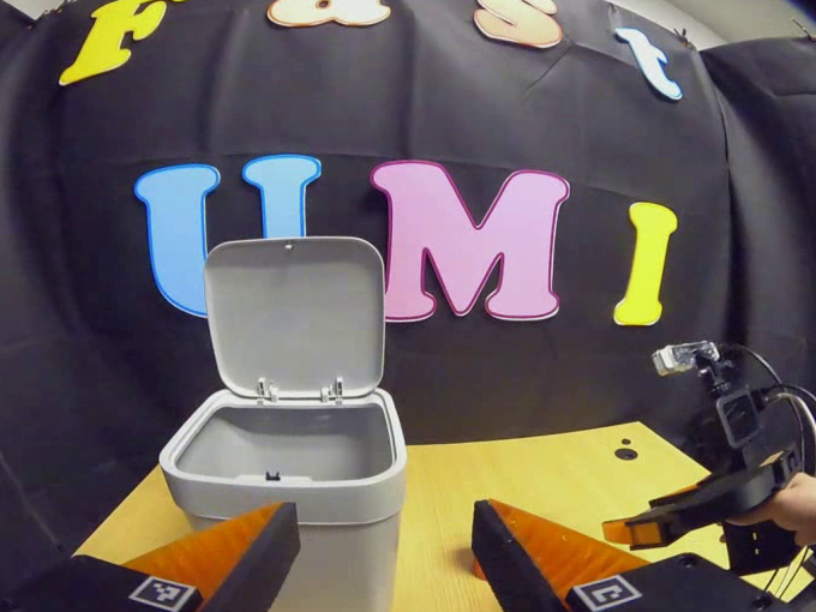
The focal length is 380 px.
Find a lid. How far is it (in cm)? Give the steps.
Position in the image: (293, 288)
Edge pixels: (207, 319), (383, 315)
Size in pixels = sqrt((383 - 207)^2 + (319 - 315)^2) = 176 px
Actual size: about 19.7 cm
Distance = focal length * actual size / size in pixels = 380 * 19.7 / 176 = 42.5 cm
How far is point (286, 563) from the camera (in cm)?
12.0
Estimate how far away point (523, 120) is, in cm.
55.3
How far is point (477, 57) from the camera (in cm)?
50.6
